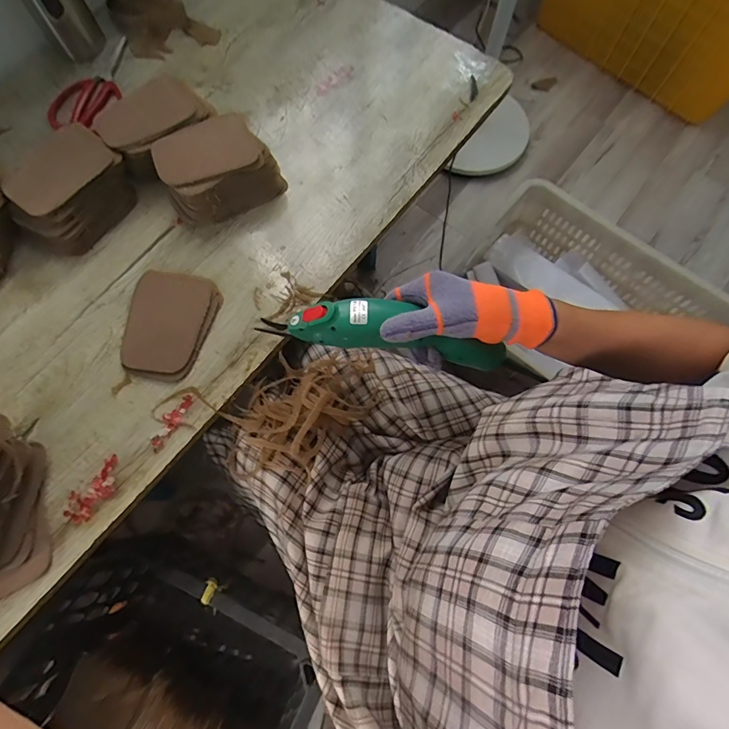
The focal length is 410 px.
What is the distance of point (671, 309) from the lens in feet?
2.800

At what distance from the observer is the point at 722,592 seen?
0.552 ft

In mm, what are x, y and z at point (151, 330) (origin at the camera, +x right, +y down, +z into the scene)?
(-247, -39, 479)

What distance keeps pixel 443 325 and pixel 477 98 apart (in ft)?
1.480

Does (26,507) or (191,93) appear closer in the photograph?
(26,507)

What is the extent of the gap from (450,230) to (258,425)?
2.983 ft

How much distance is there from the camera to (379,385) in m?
0.478

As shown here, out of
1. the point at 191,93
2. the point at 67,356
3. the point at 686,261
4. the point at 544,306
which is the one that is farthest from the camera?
the point at 686,261

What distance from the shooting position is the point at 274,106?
2.012 feet

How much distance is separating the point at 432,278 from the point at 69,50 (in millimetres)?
705

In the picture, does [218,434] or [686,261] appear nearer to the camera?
[218,434]

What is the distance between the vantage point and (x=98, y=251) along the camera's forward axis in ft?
1.753

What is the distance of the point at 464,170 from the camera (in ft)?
3.815

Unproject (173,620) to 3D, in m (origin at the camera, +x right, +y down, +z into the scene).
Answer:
(-0.332, 0.444, 0.720)

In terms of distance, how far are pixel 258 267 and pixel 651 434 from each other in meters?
0.440

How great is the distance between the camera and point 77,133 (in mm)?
522

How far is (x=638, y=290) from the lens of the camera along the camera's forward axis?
870mm

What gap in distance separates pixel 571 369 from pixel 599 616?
193 millimetres

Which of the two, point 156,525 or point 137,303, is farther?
point 156,525

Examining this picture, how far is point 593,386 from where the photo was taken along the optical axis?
0.296 metres

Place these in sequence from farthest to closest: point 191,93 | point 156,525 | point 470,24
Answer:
point 470,24 → point 156,525 → point 191,93

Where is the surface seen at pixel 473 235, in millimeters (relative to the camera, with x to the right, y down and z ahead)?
(301, -359, 1152)

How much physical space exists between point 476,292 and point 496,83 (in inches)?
17.47
